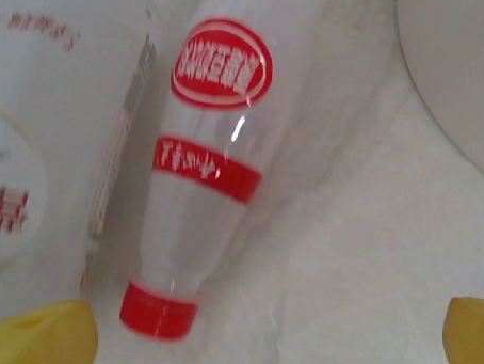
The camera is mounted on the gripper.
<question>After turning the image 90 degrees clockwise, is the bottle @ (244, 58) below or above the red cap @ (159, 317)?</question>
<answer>below</answer>
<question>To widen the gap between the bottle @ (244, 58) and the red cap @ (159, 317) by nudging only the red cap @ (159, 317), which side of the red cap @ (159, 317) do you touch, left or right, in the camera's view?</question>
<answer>right</answer>
